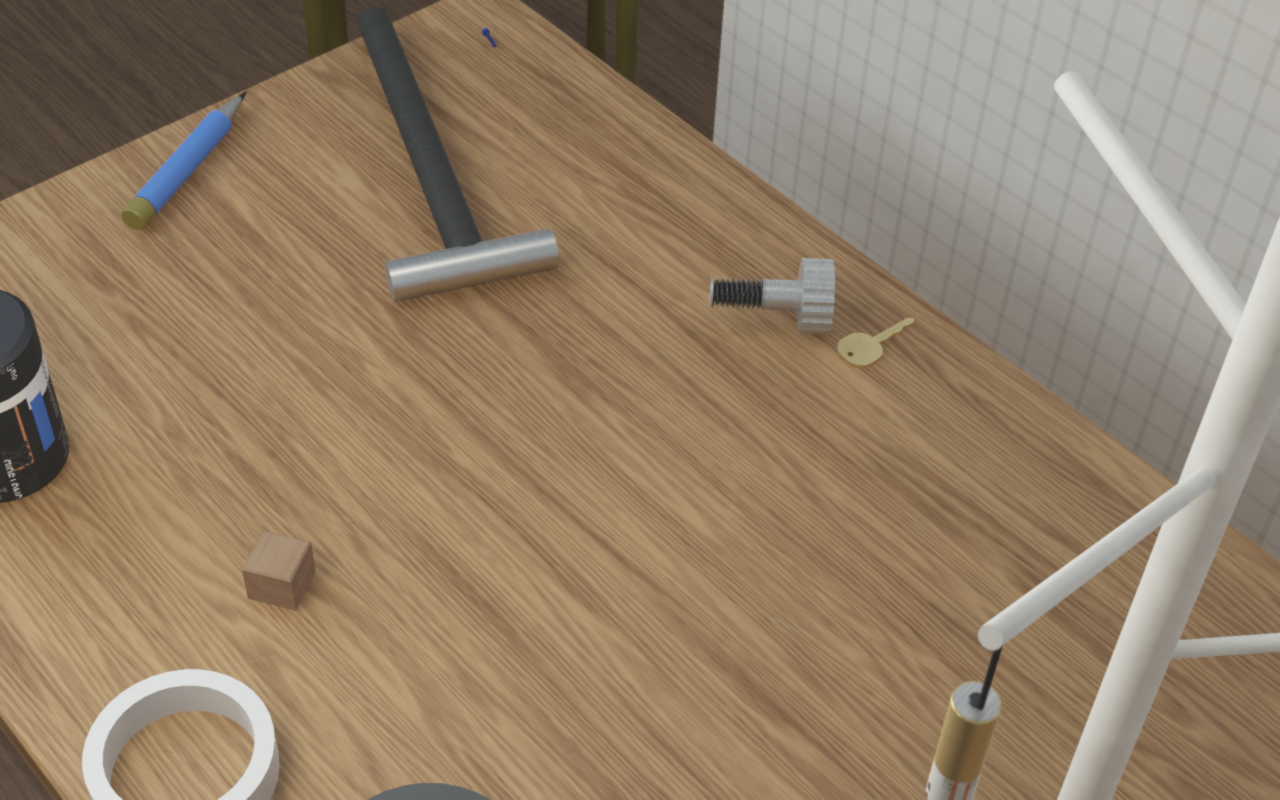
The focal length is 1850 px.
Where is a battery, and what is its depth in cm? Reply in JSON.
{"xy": [963, 743], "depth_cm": 52.8}
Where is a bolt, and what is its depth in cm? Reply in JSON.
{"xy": [787, 295], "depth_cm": 117.2}
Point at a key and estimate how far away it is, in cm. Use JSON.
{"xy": [867, 345], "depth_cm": 118.3}
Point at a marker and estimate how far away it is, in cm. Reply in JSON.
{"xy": [180, 165], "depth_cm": 125.9}
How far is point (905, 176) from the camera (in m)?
1.611
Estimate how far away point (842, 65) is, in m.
1.605
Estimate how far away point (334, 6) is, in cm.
267.0
